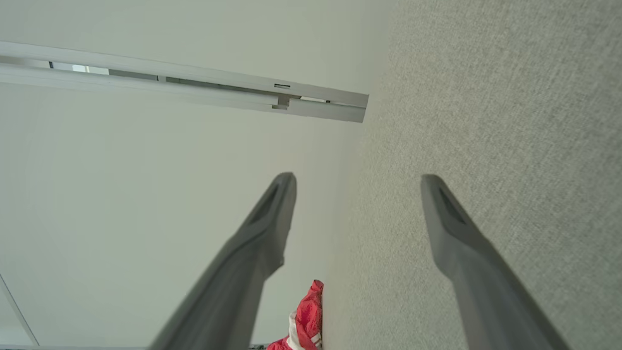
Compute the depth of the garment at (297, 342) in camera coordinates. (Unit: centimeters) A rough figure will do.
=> Approximately 59 cm.
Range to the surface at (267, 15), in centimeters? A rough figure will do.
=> Approximately 64 cm.
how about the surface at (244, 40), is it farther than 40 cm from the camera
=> Yes.
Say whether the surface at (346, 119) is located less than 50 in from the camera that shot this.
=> Yes.
